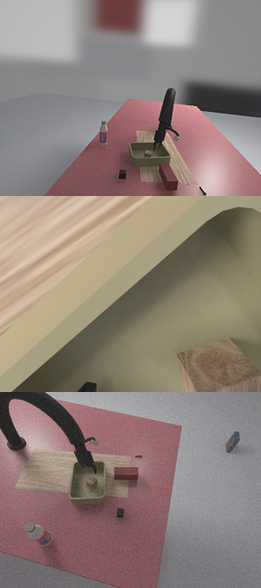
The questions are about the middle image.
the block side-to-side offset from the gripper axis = 2.5 cm to the right
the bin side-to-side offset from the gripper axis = 1.0 cm to the left
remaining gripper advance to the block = 2.3 cm
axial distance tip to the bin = 4.5 cm
